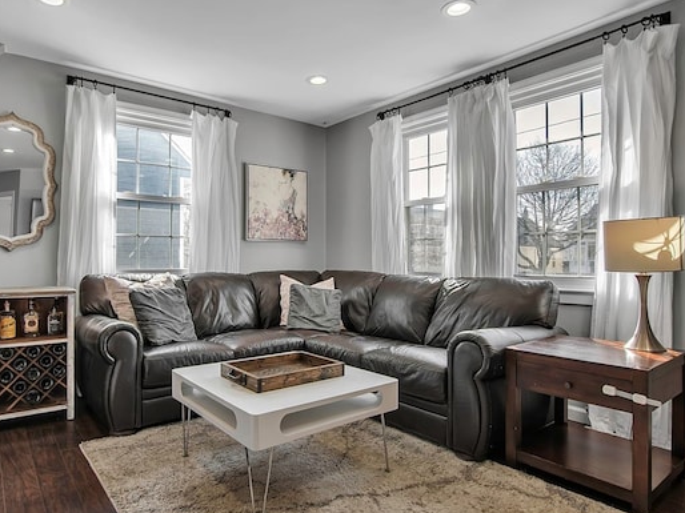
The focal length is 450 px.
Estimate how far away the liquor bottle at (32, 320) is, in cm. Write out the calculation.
Opposite edges: (31, 299), (31, 337)
Physical size ≈ 25.3 cm
Size in the image = 337 − 299 = 38 px
Distance = focal length × physical size / size in the image = 450 × 25.3 / 38 = 299.6 cm
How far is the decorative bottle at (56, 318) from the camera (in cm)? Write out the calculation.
Opposite edges: (55, 300), (55, 335)
Physical size ≈ 24.0 cm
Size in the image = 335 − 300 = 35 px
Distance = focal length × physical size / size in the image = 450 × 24.0 / 35 = 308.6 cm
